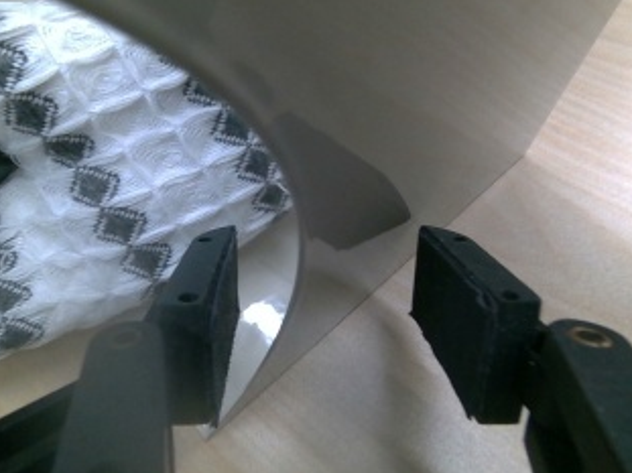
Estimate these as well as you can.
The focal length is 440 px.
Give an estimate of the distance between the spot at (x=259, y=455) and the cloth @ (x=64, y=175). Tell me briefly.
Taking depth into account, the spot at (x=259, y=455) and the cloth @ (x=64, y=175) are 7.9cm apart.
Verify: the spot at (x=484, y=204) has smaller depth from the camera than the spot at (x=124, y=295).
no
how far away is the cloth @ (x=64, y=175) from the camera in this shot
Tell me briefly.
Looking through the camera, the cloth @ (x=64, y=175) is about 9.7cm away.
